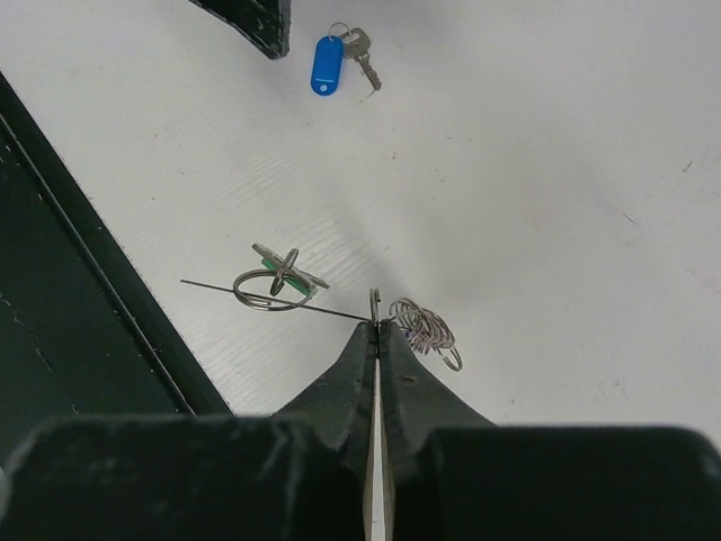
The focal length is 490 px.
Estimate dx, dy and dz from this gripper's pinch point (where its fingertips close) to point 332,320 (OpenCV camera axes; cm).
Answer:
(-2.7, 2.0, 22.9)

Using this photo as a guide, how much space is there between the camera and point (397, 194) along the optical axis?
38.4 cm

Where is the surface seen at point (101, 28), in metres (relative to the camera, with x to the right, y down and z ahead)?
(-0.202, -0.189, 0.389)

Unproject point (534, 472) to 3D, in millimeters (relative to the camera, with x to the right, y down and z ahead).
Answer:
(11, 13, 31)

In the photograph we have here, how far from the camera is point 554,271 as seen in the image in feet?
1.254

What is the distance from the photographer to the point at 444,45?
0.391 m

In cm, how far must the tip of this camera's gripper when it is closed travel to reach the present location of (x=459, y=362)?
24.3

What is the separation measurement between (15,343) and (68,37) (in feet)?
0.783

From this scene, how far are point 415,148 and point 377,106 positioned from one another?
45 millimetres

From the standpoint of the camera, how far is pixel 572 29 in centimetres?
39.4

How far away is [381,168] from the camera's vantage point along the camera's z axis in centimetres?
38.5

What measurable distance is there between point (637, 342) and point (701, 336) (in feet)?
0.181

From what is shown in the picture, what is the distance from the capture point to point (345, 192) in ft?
1.258

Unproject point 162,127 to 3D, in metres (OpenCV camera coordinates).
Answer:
(-0.153, -0.111, 0.385)

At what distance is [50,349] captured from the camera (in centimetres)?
37.5

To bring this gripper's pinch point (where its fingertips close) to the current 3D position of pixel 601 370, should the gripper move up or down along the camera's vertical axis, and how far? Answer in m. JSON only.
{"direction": "down", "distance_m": 0.061}

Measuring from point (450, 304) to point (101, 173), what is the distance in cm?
28.8

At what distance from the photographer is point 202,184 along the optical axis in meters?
0.383

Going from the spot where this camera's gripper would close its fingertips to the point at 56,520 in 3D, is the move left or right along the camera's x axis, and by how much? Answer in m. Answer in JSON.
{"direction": "left", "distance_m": 0.024}

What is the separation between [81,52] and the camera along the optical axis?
0.388 meters

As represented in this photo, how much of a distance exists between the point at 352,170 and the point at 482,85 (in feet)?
0.419

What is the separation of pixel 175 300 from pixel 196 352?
0.043m
